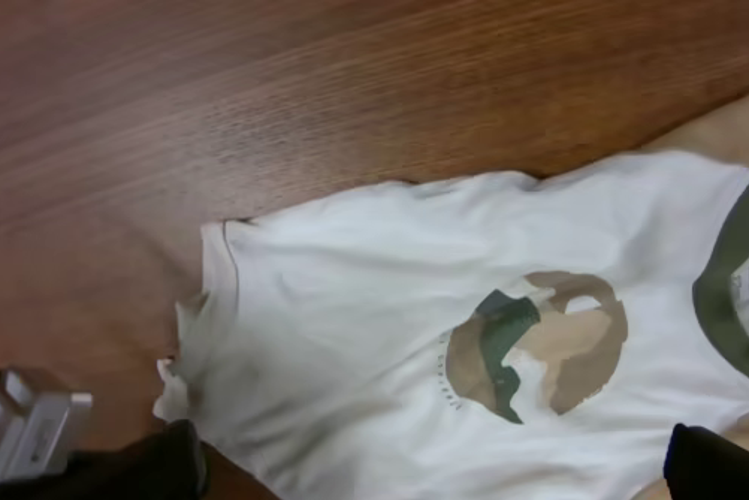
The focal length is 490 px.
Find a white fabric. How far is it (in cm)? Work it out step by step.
Location: (346, 277)
Endpoints: (166, 385), (702, 332)
Apparent span = sqrt((702 - 166)^2 + (385 - 332)^2) = 539 px
Real span: about 31.2 cm
Distance = focal length * real span / apparent span = 490 * 31.2 / 539 = 28.4 cm
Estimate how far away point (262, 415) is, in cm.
29.5
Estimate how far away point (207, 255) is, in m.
0.28
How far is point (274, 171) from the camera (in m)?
0.26
